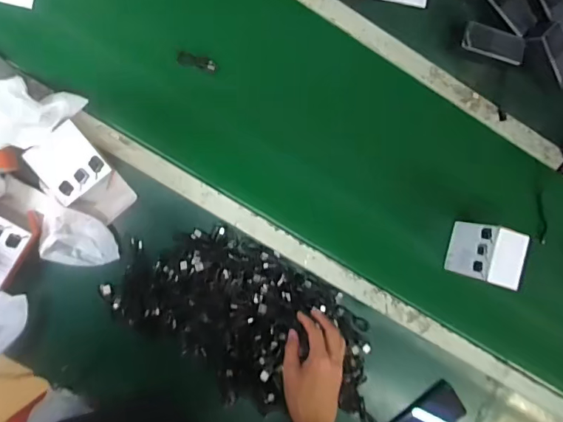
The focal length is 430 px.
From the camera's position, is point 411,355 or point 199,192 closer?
point 199,192

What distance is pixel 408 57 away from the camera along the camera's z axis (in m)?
0.869

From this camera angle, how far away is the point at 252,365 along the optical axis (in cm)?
76.6

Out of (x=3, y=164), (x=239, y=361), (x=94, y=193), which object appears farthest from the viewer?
(x=239, y=361)

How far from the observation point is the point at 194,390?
0.811 m

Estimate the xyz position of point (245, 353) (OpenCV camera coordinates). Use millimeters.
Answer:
(-70, 248, 786)

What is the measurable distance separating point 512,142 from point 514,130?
0.078ft

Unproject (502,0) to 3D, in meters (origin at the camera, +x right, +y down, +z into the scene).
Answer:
(0.419, -0.412, 0.880)

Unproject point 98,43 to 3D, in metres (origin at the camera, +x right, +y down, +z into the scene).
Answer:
(-0.335, -0.307, 0.719)

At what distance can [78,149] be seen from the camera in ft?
2.119

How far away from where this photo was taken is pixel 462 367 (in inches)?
37.25

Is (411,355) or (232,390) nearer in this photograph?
(232,390)

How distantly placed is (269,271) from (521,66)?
2.094 feet

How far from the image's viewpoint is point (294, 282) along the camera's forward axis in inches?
32.17

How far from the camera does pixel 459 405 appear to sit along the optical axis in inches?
37.46

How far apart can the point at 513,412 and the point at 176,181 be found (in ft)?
2.627

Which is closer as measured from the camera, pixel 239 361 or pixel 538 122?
pixel 239 361

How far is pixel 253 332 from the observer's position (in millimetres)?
767

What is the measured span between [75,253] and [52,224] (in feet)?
0.222

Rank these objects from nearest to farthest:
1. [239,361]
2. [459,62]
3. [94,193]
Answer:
[94,193] → [239,361] → [459,62]

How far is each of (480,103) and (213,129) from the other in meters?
0.539

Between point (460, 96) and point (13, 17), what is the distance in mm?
861

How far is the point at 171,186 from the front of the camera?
2.491ft
